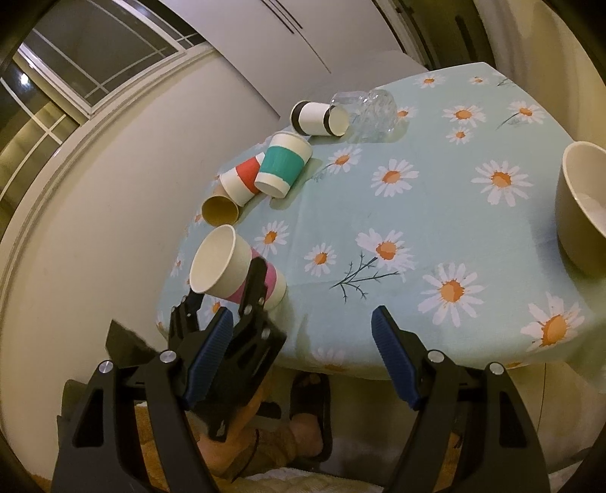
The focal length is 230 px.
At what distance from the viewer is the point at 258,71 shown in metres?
1.202

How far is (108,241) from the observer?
1.928 ft

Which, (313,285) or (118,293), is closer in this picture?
(313,285)

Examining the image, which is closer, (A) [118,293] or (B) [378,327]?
(B) [378,327]

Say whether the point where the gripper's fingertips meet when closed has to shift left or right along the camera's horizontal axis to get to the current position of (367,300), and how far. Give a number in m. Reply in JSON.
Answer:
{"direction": "right", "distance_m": 0.059}

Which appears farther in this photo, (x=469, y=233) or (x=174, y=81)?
(x=174, y=81)

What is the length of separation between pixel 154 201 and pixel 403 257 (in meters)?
0.885

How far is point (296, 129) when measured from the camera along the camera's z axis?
390 mm

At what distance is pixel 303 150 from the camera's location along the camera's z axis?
33.7 centimetres

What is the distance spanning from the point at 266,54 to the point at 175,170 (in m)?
1.000

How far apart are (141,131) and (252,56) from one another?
3.075 ft

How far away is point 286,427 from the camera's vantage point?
1.446 feet

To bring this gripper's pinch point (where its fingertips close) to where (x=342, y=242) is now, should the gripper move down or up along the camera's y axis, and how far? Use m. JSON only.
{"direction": "up", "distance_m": 0.047}

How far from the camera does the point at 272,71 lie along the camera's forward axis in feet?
3.930

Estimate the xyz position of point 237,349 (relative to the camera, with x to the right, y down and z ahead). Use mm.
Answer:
(-47, 74, 160)

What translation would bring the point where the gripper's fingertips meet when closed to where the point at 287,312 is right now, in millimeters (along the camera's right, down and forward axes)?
(-15, 29, 117)

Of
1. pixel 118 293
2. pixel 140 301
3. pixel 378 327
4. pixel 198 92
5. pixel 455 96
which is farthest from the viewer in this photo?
pixel 198 92

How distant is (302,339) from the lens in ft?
0.715

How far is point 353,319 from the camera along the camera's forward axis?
0.197 m

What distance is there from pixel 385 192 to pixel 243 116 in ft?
4.409

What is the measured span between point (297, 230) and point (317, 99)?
1.413 metres

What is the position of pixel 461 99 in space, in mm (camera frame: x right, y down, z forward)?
(249, -234, 235)

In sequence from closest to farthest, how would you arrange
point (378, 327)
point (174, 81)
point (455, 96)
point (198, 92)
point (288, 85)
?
1. point (378, 327)
2. point (455, 96)
3. point (174, 81)
4. point (198, 92)
5. point (288, 85)

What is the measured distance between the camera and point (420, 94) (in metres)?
0.297

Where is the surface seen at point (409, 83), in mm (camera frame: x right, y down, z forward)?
(215, -329, 329)

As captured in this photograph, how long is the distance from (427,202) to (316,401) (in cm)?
54.9

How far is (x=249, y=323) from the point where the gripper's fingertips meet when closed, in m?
0.055
